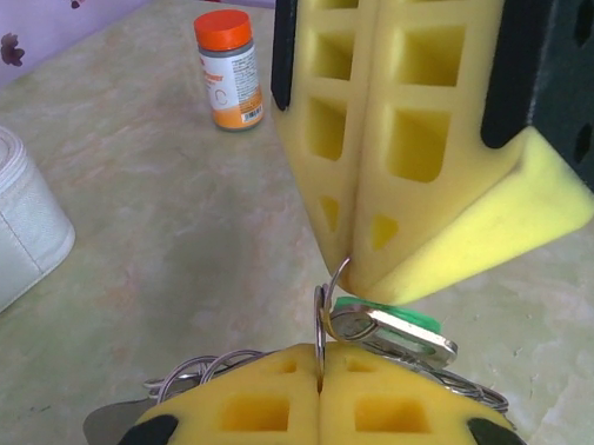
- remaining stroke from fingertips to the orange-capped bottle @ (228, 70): 14 inches
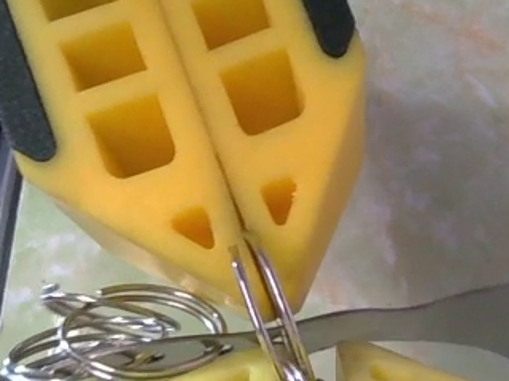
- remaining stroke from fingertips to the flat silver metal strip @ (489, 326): 6 inches
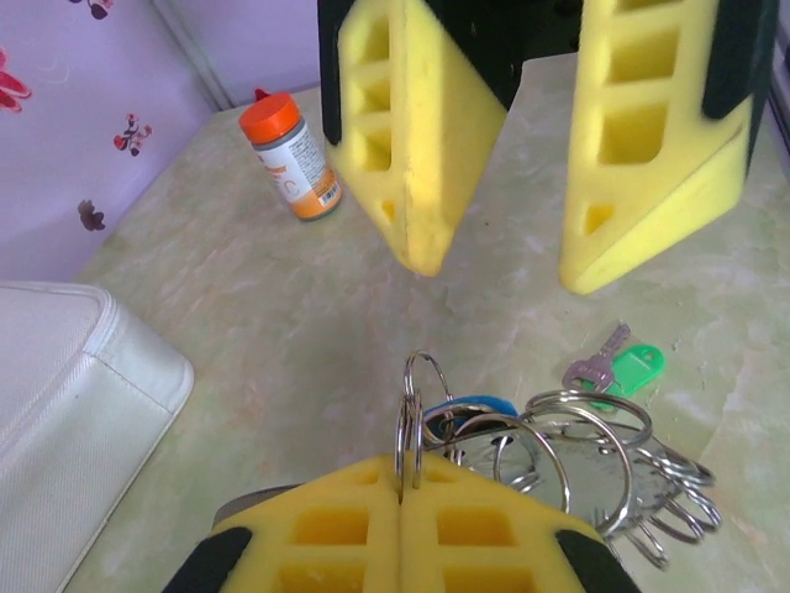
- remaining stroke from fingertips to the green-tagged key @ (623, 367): 6 inches
